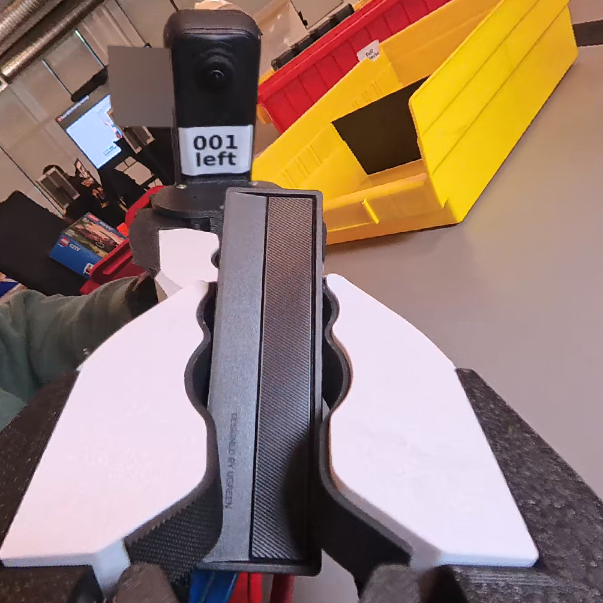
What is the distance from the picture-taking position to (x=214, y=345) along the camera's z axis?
0.10m

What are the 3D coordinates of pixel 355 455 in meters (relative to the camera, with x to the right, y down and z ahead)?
(0.008, 0.024, 0.076)

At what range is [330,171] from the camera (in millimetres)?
542

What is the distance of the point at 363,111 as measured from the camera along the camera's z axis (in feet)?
1.68

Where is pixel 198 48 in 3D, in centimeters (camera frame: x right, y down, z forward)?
(-4.8, -11.5, 22.2)

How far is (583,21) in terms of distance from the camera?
0.58 metres

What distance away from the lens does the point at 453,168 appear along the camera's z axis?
36.1 centimetres

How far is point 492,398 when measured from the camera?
0.293 ft

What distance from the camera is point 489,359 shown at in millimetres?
254

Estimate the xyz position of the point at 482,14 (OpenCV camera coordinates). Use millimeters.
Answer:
(183, -293, 521)

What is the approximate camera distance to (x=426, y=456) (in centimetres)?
7.7

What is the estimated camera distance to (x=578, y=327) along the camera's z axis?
23.9 cm
